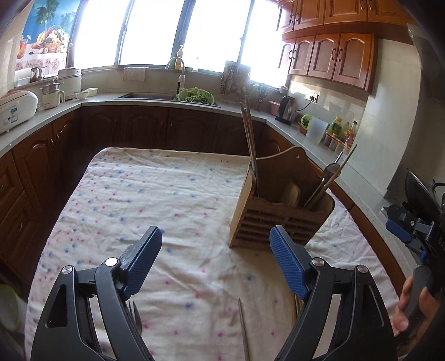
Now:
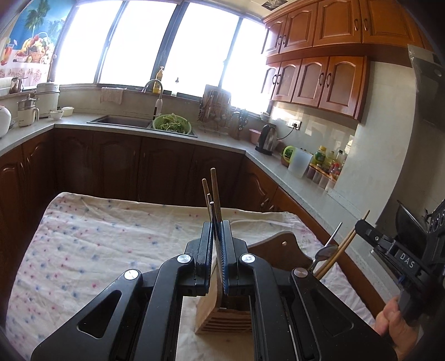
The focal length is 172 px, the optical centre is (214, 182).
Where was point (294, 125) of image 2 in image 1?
[311, 98]
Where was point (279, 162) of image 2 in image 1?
[298, 130]
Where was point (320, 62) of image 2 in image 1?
[332, 38]
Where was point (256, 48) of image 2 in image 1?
[271, 26]
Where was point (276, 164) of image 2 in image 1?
[295, 132]
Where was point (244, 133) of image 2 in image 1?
[264, 105]
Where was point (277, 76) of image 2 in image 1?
[293, 52]
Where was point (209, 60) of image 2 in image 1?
[226, 37]
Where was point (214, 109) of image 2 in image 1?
[234, 82]
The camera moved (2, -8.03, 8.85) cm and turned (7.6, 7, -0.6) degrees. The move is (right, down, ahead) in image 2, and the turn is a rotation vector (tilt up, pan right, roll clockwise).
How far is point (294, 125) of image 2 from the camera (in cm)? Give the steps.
In image 1: (311, 98)
Lens distortion: too large to triangulate
Depth ≈ 147.6 cm
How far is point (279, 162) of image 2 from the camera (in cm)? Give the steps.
In image 1: (298, 130)
Lens distortion: too large to triangulate
Depth ≈ 118.7 cm
